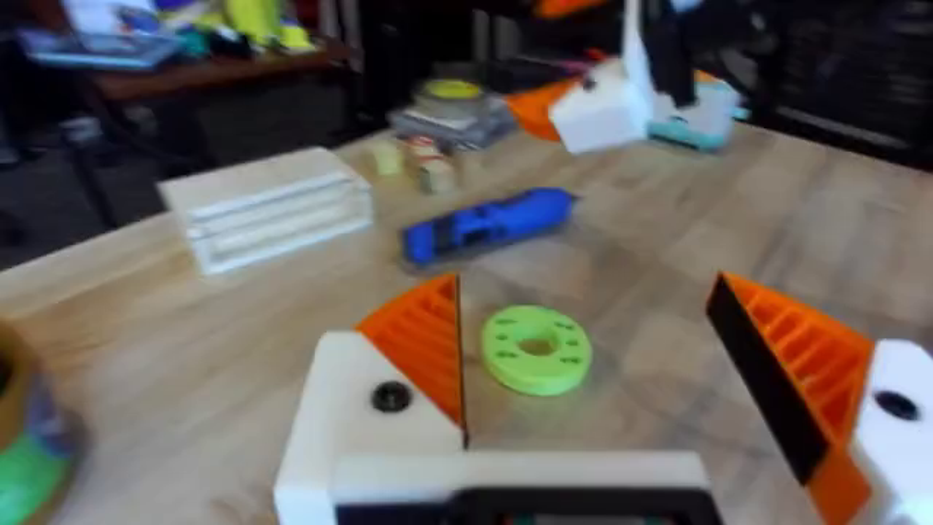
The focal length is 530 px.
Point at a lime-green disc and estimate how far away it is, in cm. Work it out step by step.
Pixel: (535, 343)
Edge pixels: (483, 351), (591, 351)
Apparent size = 591 − 483 = 108 px
Physical size ≈ 8.8 cm
Depth = focal length × physical size ÷ apparent size = 530 × 8.8 ÷ 108 = 43.2 cm
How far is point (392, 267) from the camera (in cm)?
53.9
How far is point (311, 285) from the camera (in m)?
0.511
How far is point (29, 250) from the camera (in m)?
2.047
